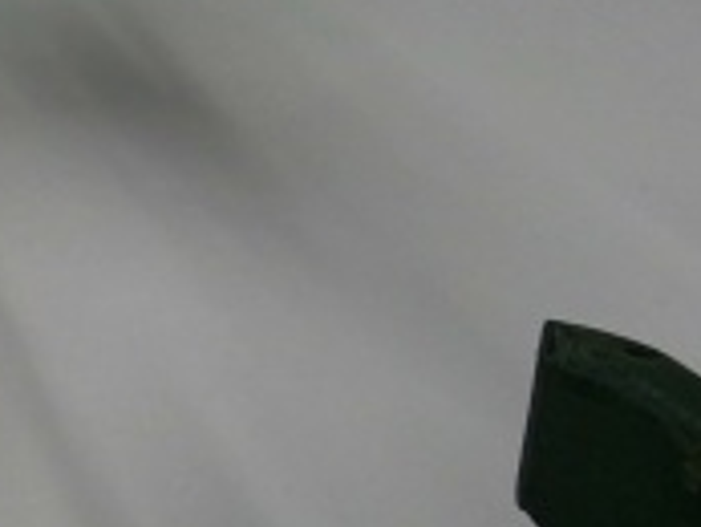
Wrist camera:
how far away is pixel 415,34 from the camera in this shot
[centimetres] A rough figure will do.
35 cm
closest to cam between pixel 524,54 and pixel 431,407?
pixel 431,407
How much distance separates the camera from pixel 139,464? [centimetres] A rough figure will do.
22 cm
distance camera pixel 232,220
[centimetres] A rough figure will do.
28 cm
What's the depth of pixel 143,512 in this frame? [centimetres] A rough figure will do.
21 cm
please estimate depth for pixel 391,407
[centimetres] A rough figure will do.
23 cm
